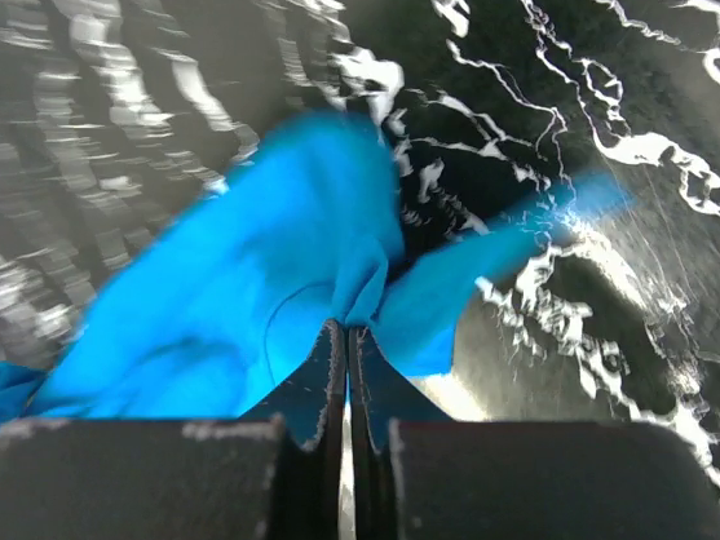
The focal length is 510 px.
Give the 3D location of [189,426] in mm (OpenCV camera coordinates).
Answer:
(-12, 11, 34)

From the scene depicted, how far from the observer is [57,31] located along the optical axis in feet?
1.091

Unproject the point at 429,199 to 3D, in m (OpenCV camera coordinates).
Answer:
(0.039, -0.039, 0.284)

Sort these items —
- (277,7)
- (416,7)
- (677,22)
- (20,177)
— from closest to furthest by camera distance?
(677,22) → (416,7) → (277,7) → (20,177)

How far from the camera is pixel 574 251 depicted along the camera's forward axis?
267 millimetres

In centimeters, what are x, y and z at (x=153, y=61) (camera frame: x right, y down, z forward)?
(-13.1, -13.2, 31.6)

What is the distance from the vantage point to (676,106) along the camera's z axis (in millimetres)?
237

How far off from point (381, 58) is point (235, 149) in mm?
105

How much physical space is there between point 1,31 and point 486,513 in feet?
1.466

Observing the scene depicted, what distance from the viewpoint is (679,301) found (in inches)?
10.15

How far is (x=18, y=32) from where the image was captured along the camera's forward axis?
0.342 m

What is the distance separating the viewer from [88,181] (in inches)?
13.99

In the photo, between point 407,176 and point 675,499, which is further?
point 407,176

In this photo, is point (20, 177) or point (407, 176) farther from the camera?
point (20, 177)

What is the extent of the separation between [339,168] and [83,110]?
19.7cm

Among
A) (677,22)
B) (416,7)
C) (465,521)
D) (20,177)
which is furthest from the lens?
(20,177)

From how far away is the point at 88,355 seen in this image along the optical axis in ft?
1.201

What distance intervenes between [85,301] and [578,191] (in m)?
0.351

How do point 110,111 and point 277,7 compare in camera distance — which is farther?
point 110,111

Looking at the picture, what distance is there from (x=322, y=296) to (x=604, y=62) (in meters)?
0.187

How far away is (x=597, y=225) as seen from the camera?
261mm

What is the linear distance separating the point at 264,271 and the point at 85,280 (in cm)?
16.4

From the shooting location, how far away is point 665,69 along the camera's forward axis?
0.235 meters
